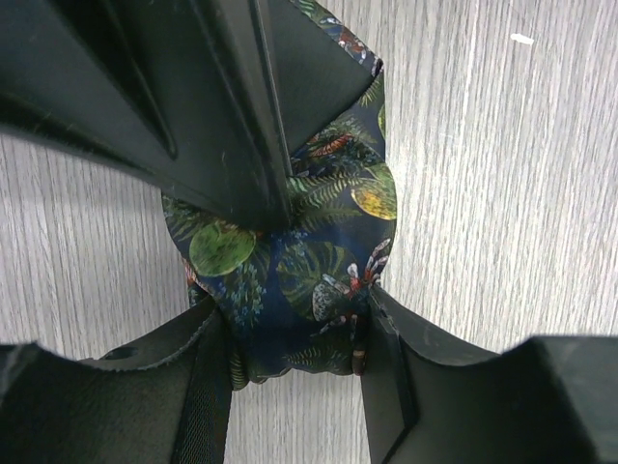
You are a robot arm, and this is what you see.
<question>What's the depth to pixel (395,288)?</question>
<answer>162 mm</answer>
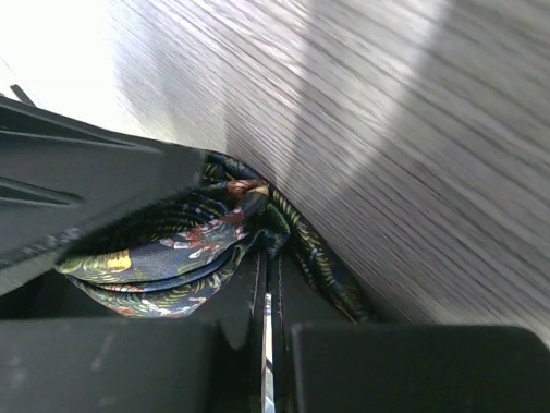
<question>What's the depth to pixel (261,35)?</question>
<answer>90 mm</answer>
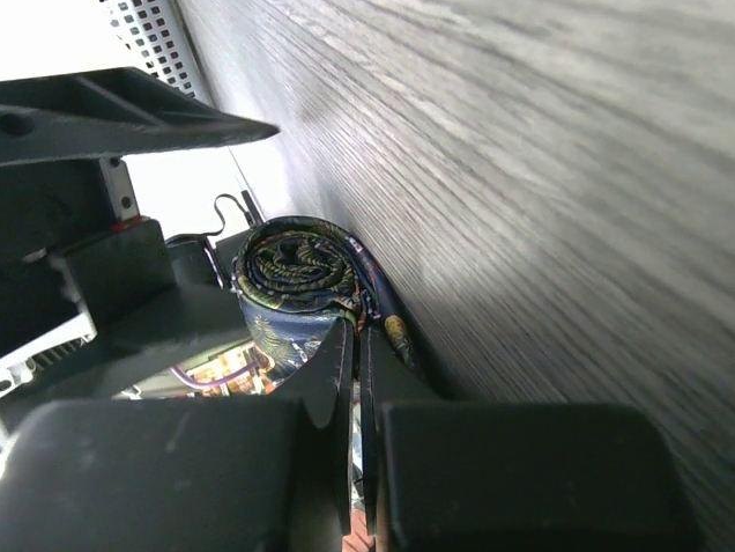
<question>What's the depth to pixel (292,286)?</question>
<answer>145 mm</answer>
